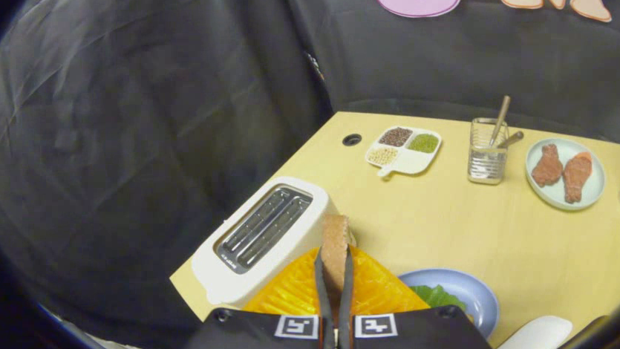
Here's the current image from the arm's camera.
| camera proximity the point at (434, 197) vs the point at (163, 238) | point at (434, 197) |
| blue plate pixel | (476, 298) |
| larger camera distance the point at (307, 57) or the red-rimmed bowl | no red-rimmed bowl in this image |
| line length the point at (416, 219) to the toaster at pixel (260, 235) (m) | 0.268 |
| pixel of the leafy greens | (436, 296) |
